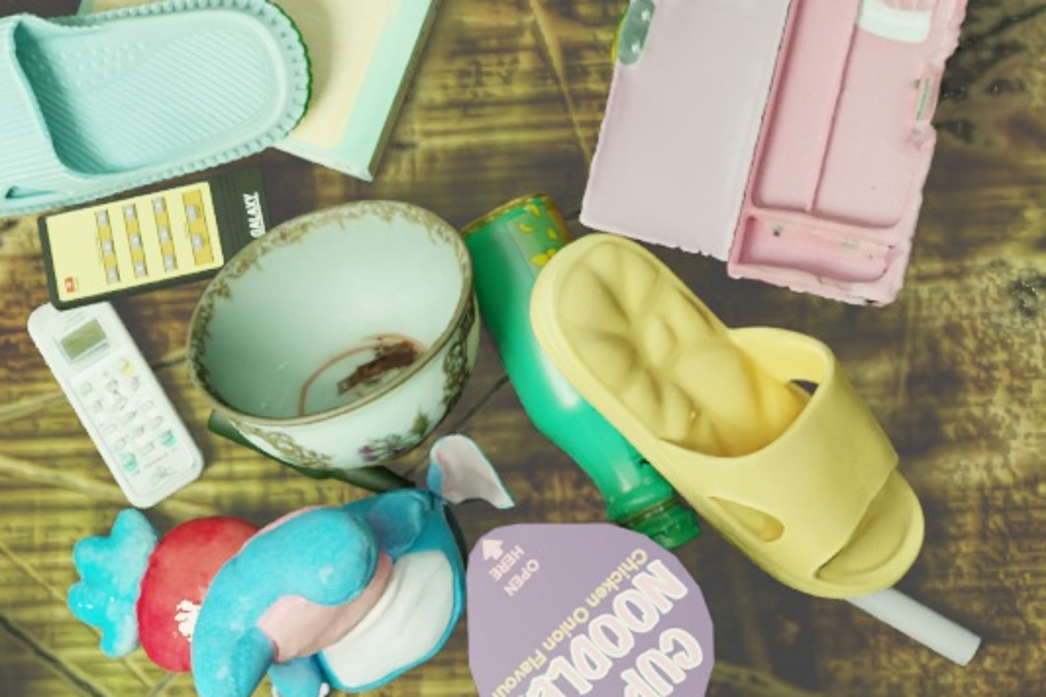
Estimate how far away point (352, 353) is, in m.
0.927
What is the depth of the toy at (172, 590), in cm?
102.2
